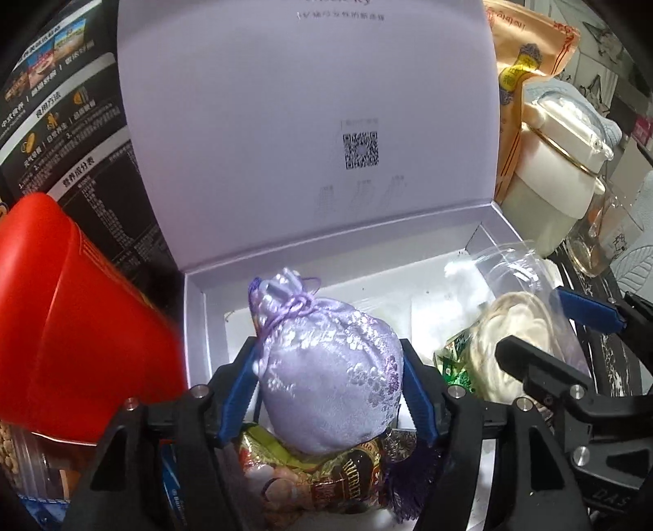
The surface at (x=491, y=339) appears at a camera distance of 11.5 cm.
From the look of it, the surface at (x=399, y=274) is 18.6 cm from the camera.
The estimated depth of the surface at (x=196, y=89) from the camera is 7.8 cm.
The surface at (x=451, y=252) and the surface at (x=399, y=274) sit about 5.4 cm from each other.
Going straight from the surface at (x=353, y=404) to the surface at (x=305, y=150) covers 11.1 cm.
The surface at (x=196, y=89) and the surface at (x=491, y=339) are 19.6 cm apart.
Relative to the camera, the surface at (x=305, y=150) sits at a depth of 11.0 cm.
In this image, the depth of the surface at (x=290, y=471) is roughly 7.7 cm.
